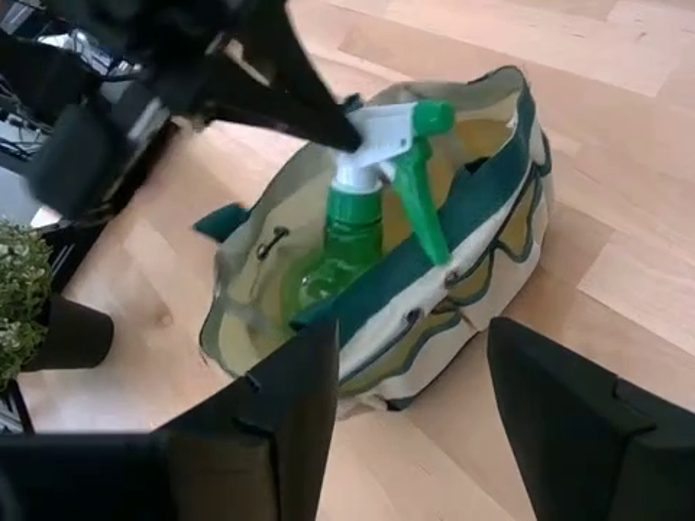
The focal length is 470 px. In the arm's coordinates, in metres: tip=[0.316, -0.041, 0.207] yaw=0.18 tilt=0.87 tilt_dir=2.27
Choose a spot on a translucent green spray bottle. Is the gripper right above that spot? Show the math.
Translucent green spray bottle: at (348, 238)
Going straight down, the gripper lands at: (577, 399)
Error right in the image: about -0.070 m
Error up in the image: about 0.068 m
Image right, in the arm's axes = (cos(yaw), sin(yaw)) = (cos(0.18), sin(0.18)) = (0.984, 0.179)
Image up, in the arm's axes = (-sin(yaw), cos(yaw)) = (-0.179, 0.984)
Move = error right * image right + error up * image up = -0.070 * (0.984, 0.179) + 0.068 * (-0.179, 0.984) = (-0.081, 0.054) m
New position = tip + move = (0.316, -0.041) + (-0.081, 0.054) = (0.235, 0.013) m
Distance to move = sqrt((-0.081)^2 + 0.054^2) = 0.097 m
Lined up (within 0.02 m)? 0.097 >= 0.02, so no
